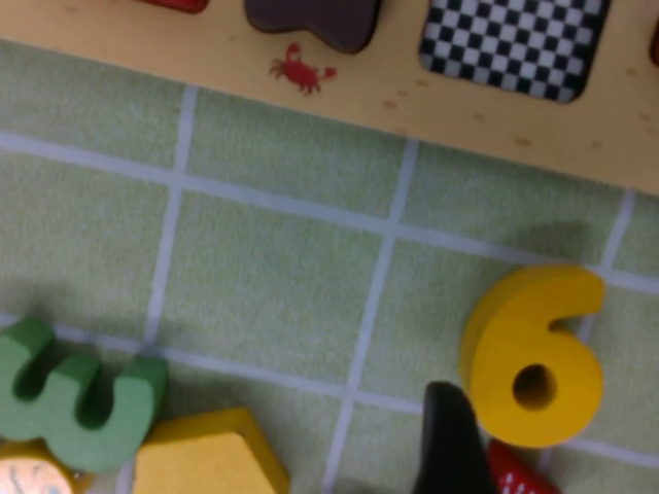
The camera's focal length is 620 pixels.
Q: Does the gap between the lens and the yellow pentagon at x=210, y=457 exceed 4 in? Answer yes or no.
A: Yes.
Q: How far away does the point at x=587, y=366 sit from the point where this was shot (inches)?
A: 6
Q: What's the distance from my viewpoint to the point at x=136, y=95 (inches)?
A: 6
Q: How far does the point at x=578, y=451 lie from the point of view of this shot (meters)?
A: 0.17
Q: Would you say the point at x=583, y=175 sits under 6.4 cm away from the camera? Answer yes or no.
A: No.
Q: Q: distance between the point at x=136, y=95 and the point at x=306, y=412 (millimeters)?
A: 91
